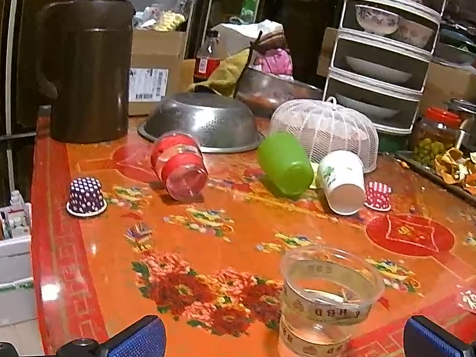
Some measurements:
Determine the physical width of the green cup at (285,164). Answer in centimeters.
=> roughly 6.6 centimeters
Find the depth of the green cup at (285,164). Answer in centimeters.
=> The depth is 51.5 centimeters.
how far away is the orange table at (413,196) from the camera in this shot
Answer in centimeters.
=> Maybe 65.8 centimeters.
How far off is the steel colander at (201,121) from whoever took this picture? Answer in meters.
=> 0.642 meters, roughly.
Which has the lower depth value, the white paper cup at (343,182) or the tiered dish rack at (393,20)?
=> That's the white paper cup.
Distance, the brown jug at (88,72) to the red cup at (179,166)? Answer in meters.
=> ~0.293 meters
